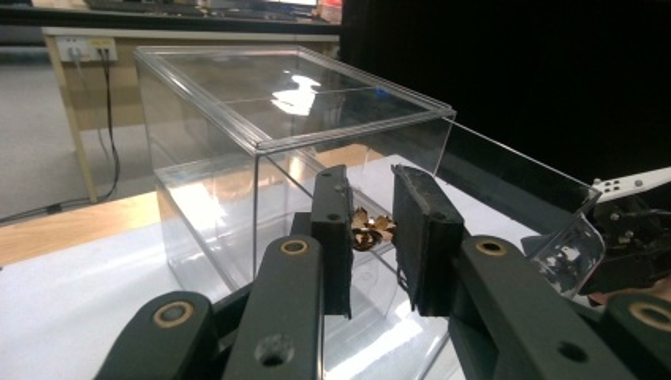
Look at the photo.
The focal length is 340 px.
The estimated depth of point 95,277 from the camera is 34.5 cm.
The estimated depth of point 159,243 from the camera is 39.9 cm.
The estimated depth of point 507,167 from the camera is 21.8 cm.
The estimated depth of point 119,288 from the camera is 33.9 cm.
The estimated depth of point 114,110 from the camera is 131.9 cm.
